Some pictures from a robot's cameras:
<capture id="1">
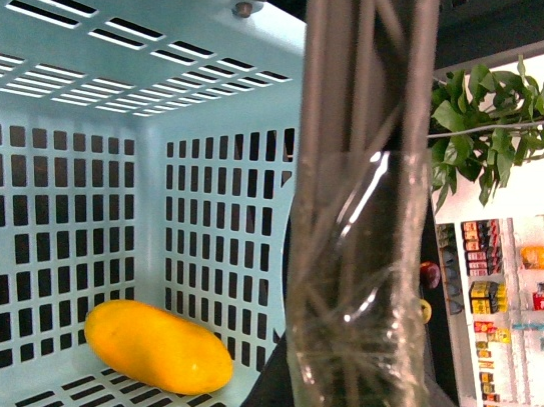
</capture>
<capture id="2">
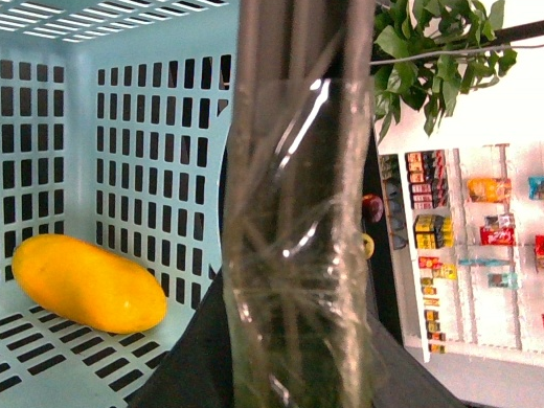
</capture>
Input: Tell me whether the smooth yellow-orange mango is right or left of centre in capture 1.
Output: left
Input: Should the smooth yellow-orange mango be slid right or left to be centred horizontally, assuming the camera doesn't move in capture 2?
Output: right
